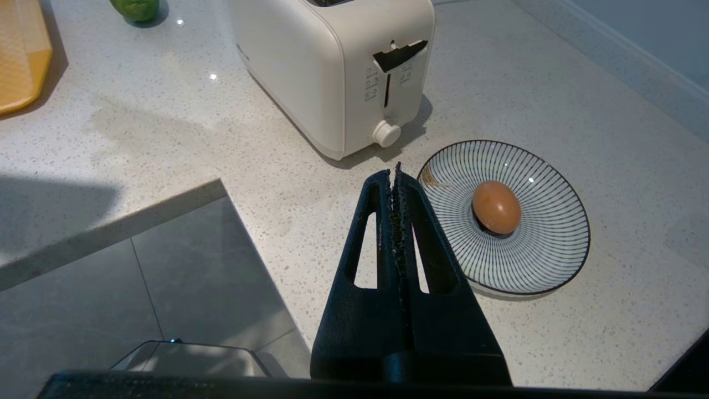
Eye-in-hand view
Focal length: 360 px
From the camera's point of view, which is nearer: the striped plate or the white toaster? the white toaster
Give me the width of the egg, please. Use inches. No need to be exact. 2 inches
what depth is the egg at
Use inches. No need to be exact. 14 inches
